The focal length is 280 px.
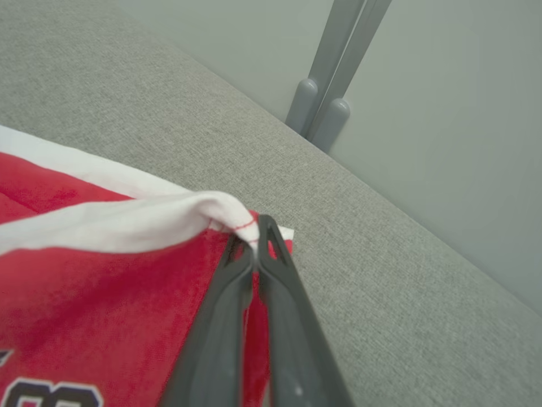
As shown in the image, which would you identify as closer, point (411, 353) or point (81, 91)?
point (411, 353)

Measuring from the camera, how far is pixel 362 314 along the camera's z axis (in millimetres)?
157

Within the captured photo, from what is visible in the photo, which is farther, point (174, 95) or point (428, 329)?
point (174, 95)

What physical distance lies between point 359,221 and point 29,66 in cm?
27.0

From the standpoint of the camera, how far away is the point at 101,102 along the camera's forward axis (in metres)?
0.19

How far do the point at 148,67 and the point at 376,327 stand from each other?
0.25 meters

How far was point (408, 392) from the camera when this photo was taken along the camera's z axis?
14.0 cm

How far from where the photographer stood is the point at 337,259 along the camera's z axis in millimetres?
172

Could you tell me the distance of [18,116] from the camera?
0.16 m

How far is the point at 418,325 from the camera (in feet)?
0.53

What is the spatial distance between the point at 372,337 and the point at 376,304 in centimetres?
1.9

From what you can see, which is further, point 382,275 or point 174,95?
point 174,95

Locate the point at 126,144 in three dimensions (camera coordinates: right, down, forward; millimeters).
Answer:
(-94, -38, 174)

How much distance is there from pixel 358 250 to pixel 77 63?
0.26 m

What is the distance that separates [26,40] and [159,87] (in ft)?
0.41

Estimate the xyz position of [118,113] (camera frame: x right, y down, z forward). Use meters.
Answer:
(-0.108, -0.063, 0.188)

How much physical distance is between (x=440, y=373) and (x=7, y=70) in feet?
1.12

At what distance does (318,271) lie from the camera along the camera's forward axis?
0.535 ft

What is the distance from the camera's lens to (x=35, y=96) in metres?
0.18

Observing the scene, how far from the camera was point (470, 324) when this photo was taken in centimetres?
16.7

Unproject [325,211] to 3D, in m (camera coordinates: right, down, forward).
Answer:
(0.036, 0.006, 0.191)
